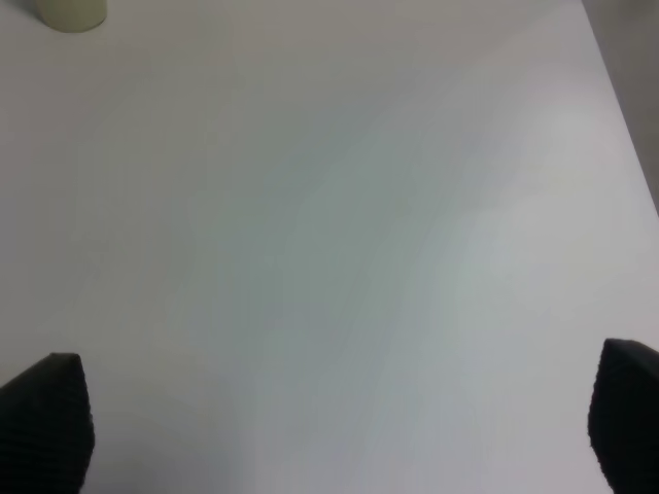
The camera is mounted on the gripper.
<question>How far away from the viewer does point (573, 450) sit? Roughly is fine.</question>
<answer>About 33 centimeters</answer>
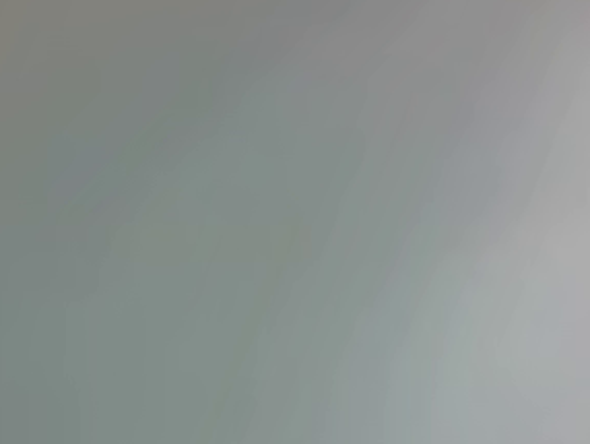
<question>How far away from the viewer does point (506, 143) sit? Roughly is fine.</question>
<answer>About 48 centimeters</answer>
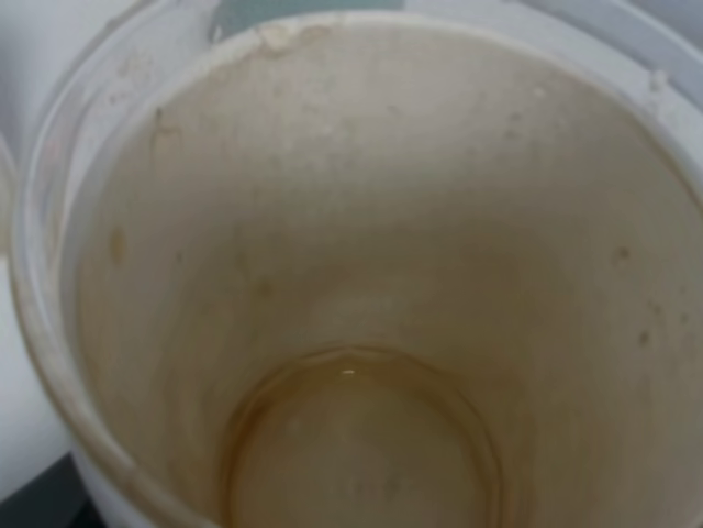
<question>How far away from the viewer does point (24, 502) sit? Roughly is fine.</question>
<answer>About 8 centimeters</answer>
